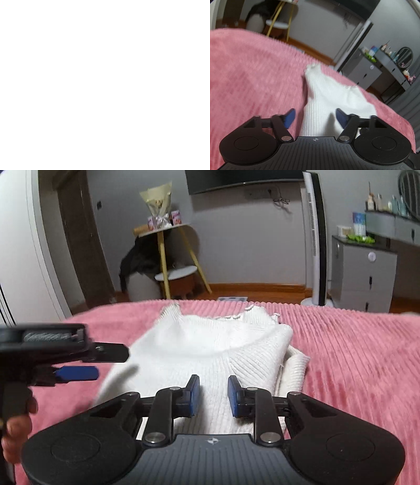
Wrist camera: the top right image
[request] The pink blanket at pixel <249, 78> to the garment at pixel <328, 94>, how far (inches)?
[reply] About 7.5 inches.
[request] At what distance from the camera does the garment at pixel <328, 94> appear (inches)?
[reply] Roughly 9.1 inches from the viewpoint.
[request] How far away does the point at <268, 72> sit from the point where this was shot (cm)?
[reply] 22.9 centimetres from the camera.
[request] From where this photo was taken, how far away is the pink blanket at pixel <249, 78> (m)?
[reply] It's 0.189 metres away.
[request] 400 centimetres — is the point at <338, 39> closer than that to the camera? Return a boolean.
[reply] true
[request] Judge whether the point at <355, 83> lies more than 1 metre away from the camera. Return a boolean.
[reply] true
